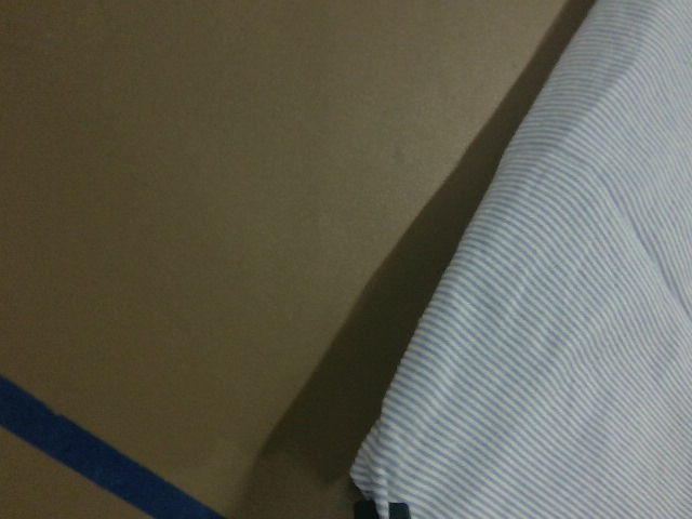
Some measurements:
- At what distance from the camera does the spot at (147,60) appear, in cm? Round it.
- 14 cm from the camera.
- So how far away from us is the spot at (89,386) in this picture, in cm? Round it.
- About 13 cm from the camera.
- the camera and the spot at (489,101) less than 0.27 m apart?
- Yes
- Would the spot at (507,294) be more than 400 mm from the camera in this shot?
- No
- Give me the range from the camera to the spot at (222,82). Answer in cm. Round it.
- Estimated at 15 cm.
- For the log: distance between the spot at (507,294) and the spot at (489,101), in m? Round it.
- roughly 0.07 m
